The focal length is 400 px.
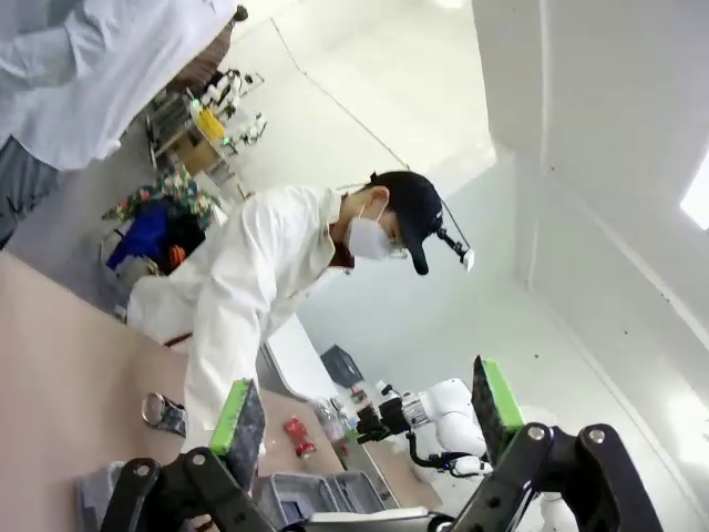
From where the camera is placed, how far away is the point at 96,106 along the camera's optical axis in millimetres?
815

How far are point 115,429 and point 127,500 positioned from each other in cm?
59.1

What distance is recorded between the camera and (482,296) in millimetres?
3917

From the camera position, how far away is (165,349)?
81.6cm

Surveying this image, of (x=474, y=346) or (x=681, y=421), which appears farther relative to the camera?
(x=474, y=346)

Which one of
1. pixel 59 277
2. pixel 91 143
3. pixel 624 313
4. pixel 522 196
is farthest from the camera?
pixel 522 196

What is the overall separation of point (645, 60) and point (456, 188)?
62.54 inches

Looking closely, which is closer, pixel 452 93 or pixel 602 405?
pixel 602 405

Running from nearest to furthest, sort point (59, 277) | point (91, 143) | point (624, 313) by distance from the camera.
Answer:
point (91, 143) < point (59, 277) < point (624, 313)

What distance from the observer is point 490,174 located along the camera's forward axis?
261.3cm

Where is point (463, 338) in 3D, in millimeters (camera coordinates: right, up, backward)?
(1081, -659, -3859)

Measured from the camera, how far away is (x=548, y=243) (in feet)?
9.427

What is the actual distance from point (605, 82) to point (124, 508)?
6.205ft

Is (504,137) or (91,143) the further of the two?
(504,137)

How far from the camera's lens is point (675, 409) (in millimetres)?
2201

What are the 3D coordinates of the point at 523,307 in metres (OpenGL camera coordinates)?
(1.679, -0.351, -3.753)

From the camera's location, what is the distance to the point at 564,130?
183.9 centimetres

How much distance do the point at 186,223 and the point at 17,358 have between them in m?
2.005

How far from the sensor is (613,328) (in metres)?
2.639

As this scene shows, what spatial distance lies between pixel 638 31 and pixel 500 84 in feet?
3.772

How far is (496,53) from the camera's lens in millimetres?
1888

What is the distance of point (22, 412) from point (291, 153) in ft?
12.359

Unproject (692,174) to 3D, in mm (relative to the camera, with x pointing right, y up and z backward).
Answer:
(1361, 393, -1164)
